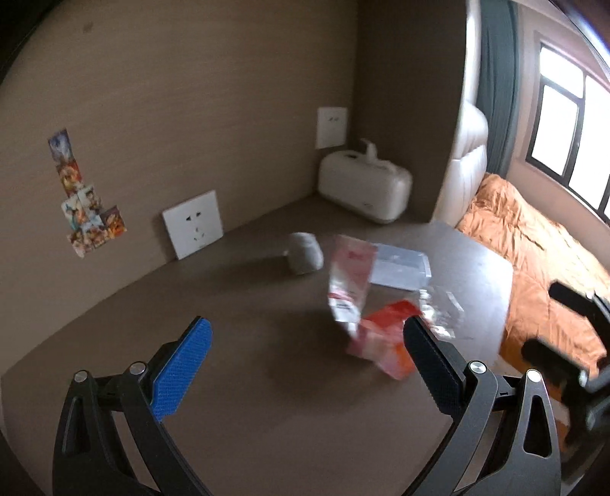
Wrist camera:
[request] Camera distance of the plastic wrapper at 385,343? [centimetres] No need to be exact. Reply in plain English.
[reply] From the look of it, the plastic wrapper at 385,343 is 19 centimetres from the camera.
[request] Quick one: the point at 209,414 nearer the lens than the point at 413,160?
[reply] Yes
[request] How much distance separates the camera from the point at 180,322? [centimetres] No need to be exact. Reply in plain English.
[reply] The point at 180,322 lies at roughly 25 centimetres from the camera.
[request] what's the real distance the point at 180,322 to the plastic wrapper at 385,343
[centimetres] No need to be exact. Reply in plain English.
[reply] The plastic wrapper at 385,343 lies at a distance from the point at 180,322 of about 23 centimetres.
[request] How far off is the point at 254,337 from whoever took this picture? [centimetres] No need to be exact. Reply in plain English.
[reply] The estimated depth of the point at 254,337 from the camera is 24 centimetres.
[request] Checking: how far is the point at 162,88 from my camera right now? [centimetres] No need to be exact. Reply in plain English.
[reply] The range from the camera to the point at 162,88 is 19 centimetres.
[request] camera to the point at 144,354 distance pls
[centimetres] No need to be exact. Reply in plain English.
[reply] Measured from the camera, the point at 144,354 is 21 centimetres away.
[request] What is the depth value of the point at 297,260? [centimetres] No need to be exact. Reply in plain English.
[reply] The estimated depth of the point at 297,260 from the camera is 29 centimetres.
